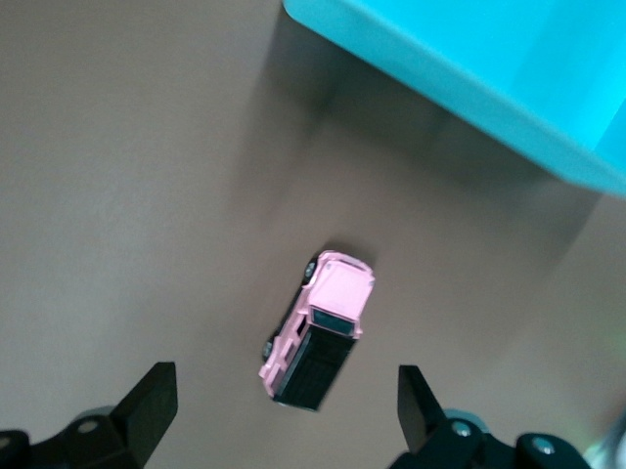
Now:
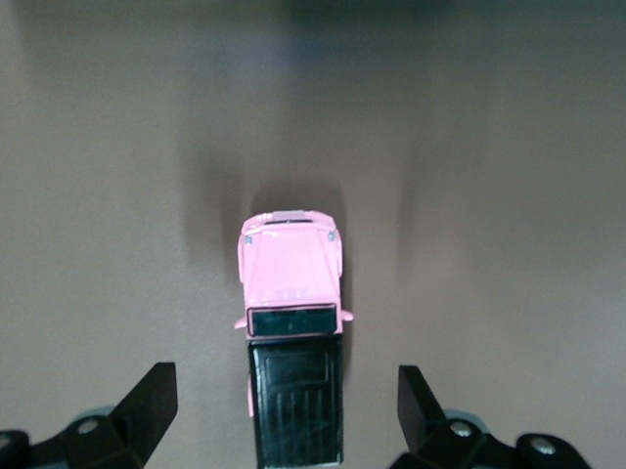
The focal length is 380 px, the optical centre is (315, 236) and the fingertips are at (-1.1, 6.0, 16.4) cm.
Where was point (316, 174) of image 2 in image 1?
[369, 240]
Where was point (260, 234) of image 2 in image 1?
[336, 266]
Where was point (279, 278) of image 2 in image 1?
[333, 294]
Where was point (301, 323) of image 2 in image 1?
[335, 325]
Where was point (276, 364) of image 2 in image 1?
[316, 342]
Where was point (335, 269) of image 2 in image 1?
[363, 302]
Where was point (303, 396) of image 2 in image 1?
[321, 366]
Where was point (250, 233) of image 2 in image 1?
[331, 263]
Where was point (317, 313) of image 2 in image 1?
[344, 322]
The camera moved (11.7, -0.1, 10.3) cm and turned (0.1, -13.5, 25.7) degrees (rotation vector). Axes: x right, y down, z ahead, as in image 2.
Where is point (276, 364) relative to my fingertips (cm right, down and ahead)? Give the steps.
Match in image 1: (316, 342)
Lens distortion: small
With the camera's turn undone = (316, 342) rotated by (-0.1, 13.5, -25.7) degrees = (453, 316)
Shift in x = 453 - 276 = 177 px
Pixels from centre = 453 - 315 = 138 px
Depth = (focal length · move right - pixels from centre · move ahead) / shift = (380 · 11.7 - 138 · 10.3) / 177 = (4446 - 1421.4) / 177 = 3024.6 / 177 = 17.1 cm
Right of the camera = (x - centre x) · depth / focal length = (276 - 315) · 17.1 / 380 = -1.8 cm
Down from the camera = (y - centre y) · depth / focal length = (364 - 236) · 17.1 / 380 = 5.8 cm
Offset = (right, down, depth) - fingertips = (-1.8, 5.8, 17.1) - (-1.1, 6.0, 16.4) = (-0.7, -0.2, 0.7) cm
Between the fingers? maybe
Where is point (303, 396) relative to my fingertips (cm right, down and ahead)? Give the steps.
Match in image 1: (321, 366)
Lens distortion: small
With the camera's turn undone = (321, 366) rotated by (-0.1, 13.5, -25.7) degrees = (470, 337)
Shift in x = 470 - 303 = 167 px
Pixels from centre = 470 - 315 = 155 px
Depth = (focal length · move right - pixels from centre · move ahead) / shift = (380 · 11.7 - 155 · 10.3) / 167 = (4446 - 1596.5) / 167 = 2849.5 / 167 = 17.1 cm
Right of the camera = (x - centre x) · depth / focal length = (303 - 315) · 17.1 / 380 = -0.5 cm
Down from the camera = (y - centre y) · depth / focal length = (396 - 236) · 17.1 / 380 = 7.2 cm
Offset = (right, down, depth) - fingertips = (-0.5, 7.2, 17.1) - (-1.1, 6.0, 16.4) = (0.6, 1.2, 0.7) cm
Between the fingers? maybe
